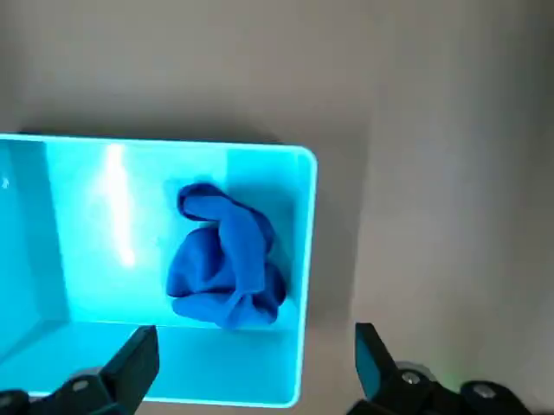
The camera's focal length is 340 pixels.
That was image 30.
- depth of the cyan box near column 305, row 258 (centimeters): 27
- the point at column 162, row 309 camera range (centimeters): 39
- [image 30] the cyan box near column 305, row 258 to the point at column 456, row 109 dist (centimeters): 22
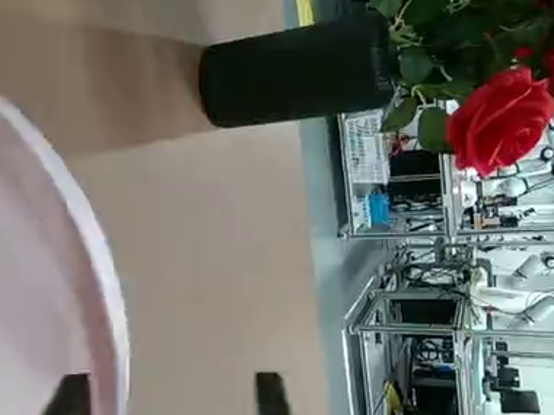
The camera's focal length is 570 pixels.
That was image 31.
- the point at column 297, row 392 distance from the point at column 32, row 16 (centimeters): 64
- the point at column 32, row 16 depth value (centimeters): 37
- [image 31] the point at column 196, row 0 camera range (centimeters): 60
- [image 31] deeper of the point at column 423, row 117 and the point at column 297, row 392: point at column 297, row 392
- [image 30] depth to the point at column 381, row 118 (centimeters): 34
